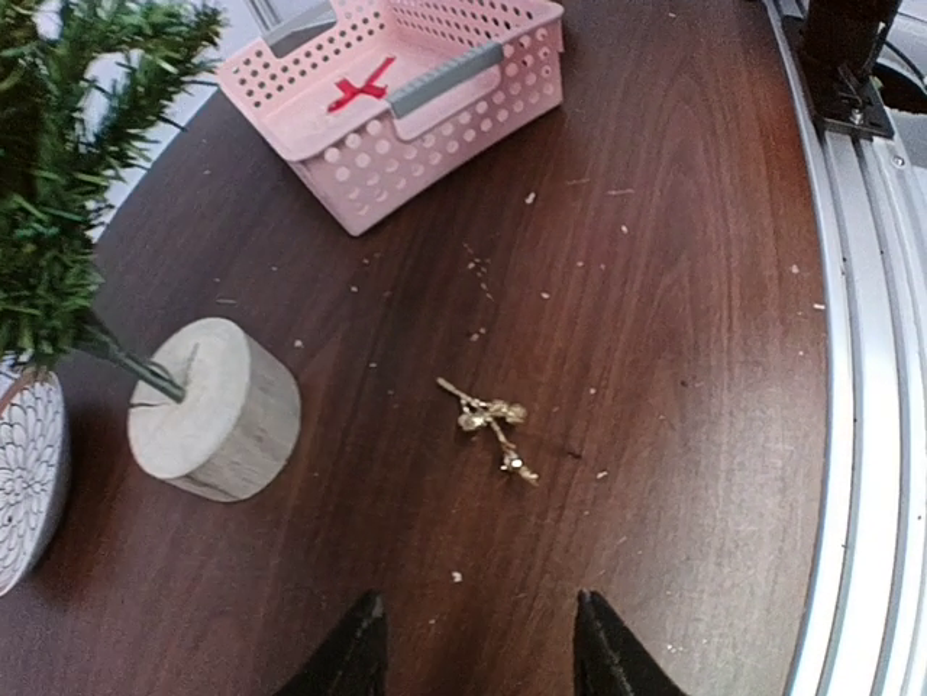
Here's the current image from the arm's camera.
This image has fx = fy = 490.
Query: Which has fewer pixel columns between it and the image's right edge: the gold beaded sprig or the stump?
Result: the gold beaded sprig
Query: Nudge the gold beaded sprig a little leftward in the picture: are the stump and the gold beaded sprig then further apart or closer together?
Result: closer together
